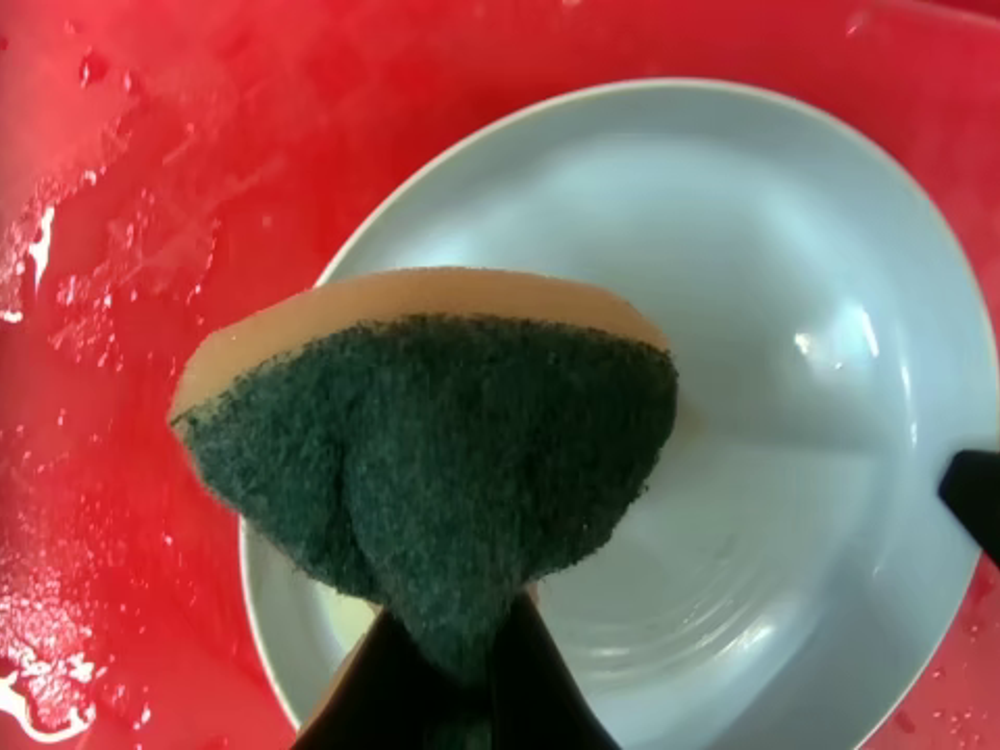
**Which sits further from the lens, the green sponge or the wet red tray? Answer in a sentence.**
I'd go with the wet red tray.

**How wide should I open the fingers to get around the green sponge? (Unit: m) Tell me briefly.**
Something like 0.039 m.

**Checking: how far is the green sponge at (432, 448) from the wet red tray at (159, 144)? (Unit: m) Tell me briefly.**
Just about 0.101 m.

